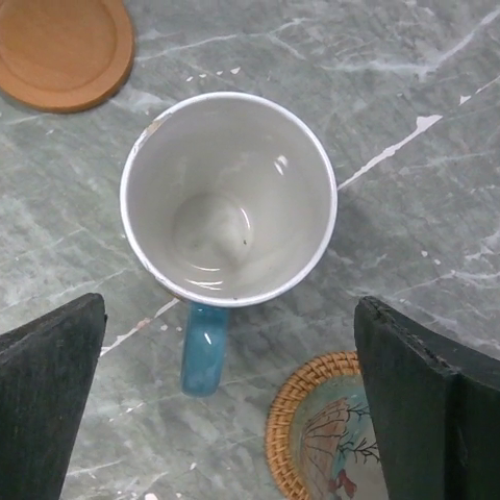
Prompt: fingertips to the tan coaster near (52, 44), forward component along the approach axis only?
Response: Approximately 18.1 centimeters.

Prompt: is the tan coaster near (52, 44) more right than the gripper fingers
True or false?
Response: false

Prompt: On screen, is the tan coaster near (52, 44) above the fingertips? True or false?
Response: True.

